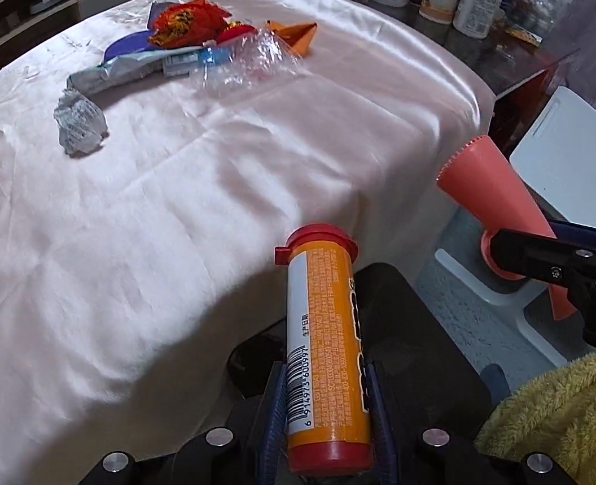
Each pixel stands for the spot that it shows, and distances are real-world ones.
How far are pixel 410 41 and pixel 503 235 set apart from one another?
0.848ft

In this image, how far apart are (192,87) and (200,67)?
0.026 metres

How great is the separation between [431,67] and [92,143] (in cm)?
28.6

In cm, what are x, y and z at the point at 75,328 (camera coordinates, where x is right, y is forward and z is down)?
(-10.9, 14.0, 3.7)

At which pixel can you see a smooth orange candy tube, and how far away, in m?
(325, 349), 0.107 m

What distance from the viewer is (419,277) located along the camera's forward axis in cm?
60.7

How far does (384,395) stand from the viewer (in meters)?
0.088

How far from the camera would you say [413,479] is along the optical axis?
5.8cm

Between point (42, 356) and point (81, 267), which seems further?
point (81, 267)

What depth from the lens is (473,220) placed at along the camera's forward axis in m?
0.690

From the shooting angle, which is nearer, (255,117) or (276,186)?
(276,186)

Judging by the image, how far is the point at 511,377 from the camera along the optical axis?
0.507 meters

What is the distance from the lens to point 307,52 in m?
0.285

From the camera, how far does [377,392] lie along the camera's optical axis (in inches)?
3.61

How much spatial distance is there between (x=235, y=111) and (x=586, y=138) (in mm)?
711

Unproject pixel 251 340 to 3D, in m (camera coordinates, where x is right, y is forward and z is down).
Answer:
(-0.041, 0.291, 0.084)

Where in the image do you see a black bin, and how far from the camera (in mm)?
(418, 349), 306 mm

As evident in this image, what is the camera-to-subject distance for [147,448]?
0.622 feet

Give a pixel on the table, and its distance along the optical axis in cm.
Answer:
(102,236), 16.9 cm

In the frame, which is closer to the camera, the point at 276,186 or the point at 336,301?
the point at 336,301
